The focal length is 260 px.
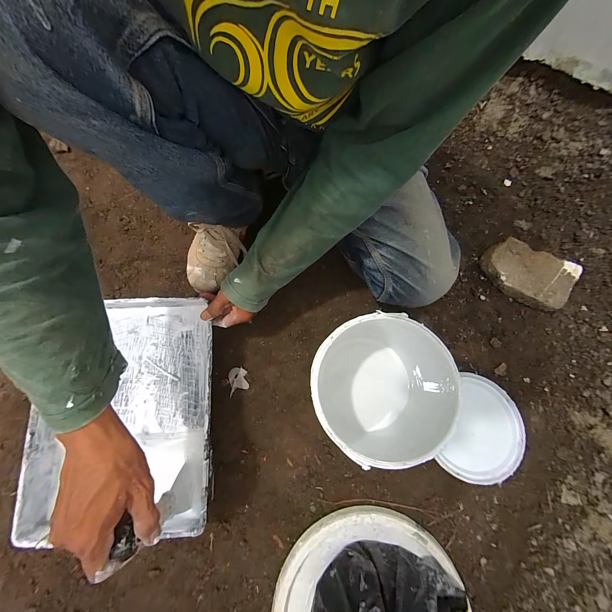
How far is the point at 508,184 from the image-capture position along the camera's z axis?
0.606m

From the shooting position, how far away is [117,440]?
261 millimetres

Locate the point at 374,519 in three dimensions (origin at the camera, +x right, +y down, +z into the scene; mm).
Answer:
(110, 344, 417)

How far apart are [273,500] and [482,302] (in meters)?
0.550

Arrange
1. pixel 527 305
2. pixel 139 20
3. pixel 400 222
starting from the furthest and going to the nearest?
1. pixel 527 305
2. pixel 400 222
3. pixel 139 20

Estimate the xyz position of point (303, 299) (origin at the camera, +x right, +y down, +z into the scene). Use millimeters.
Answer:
(-6, -13, 546)

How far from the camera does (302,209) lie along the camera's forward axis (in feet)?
1.130

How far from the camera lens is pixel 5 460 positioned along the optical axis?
0.448 metres

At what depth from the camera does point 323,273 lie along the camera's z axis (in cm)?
56.1

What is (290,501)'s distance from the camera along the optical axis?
449 millimetres

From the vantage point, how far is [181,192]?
0.316m

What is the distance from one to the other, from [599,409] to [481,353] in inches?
9.13

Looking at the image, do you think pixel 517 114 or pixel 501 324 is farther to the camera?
pixel 517 114

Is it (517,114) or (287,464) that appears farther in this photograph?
(517,114)

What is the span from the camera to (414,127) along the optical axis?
25.5 centimetres

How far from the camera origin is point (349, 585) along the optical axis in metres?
0.356

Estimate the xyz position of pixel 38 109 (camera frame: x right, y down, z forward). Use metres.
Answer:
(-0.182, -0.134, 0.176)

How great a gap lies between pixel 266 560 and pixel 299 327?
0.391 m

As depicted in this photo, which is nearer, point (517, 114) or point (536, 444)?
point (536, 444)

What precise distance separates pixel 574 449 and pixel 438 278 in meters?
0.405

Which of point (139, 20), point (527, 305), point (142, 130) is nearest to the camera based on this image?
point (139, 20)

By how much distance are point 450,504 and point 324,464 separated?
0.219 m

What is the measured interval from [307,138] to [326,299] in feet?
0.948
